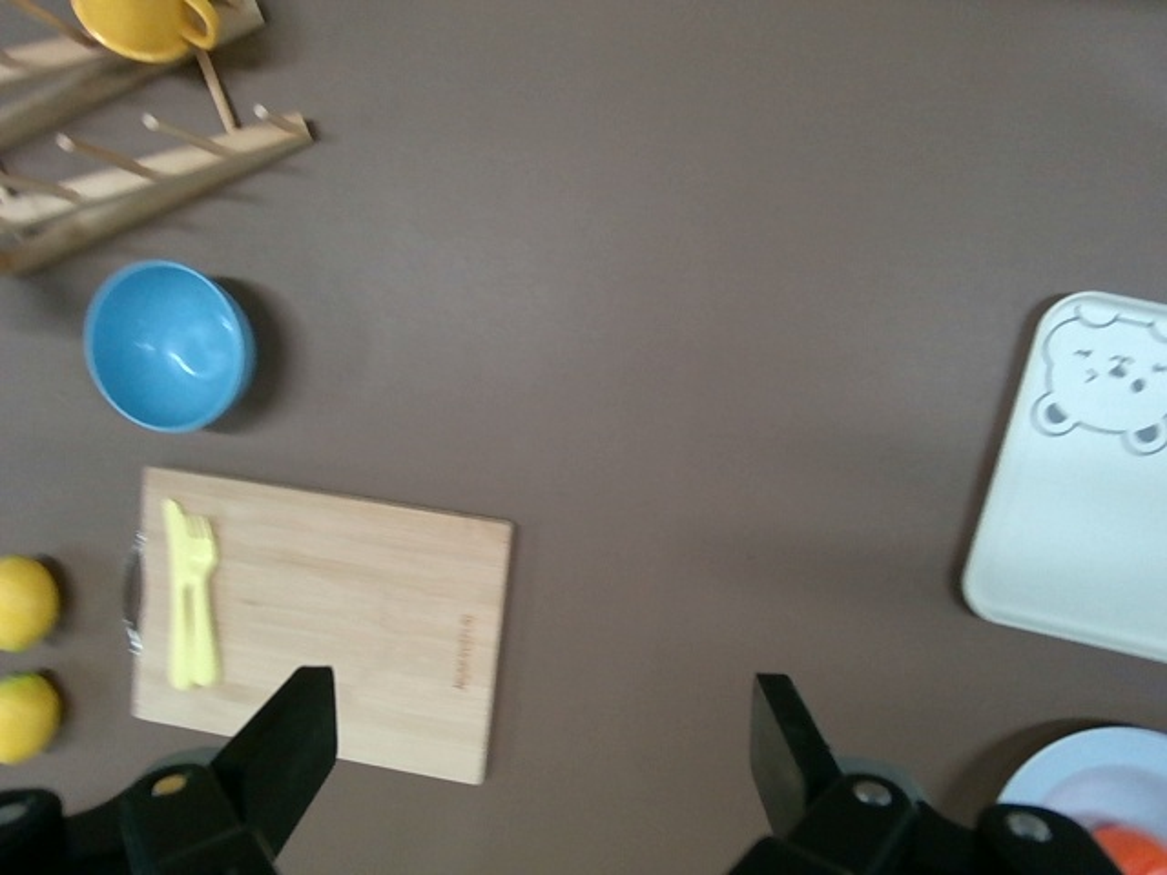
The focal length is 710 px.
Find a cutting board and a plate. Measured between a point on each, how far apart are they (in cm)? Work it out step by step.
Cutting board: at (387, 593), depth ≈ 60.9 cm
Plate: at (1100, 775), depth ≈ 56.7 cm
Offset across the image ≈ 60.4 cm
Depth offset = 60.9 - 56.7 = 4.2 cm
Straight-line distance = sqrt(offset across the image^2 + depth offset^2) = sqrt(60.4^2 + 4.2^2) = 60.5 cm
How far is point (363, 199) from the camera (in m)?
0.58
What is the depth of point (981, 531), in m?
0.56
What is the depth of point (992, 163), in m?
0.53
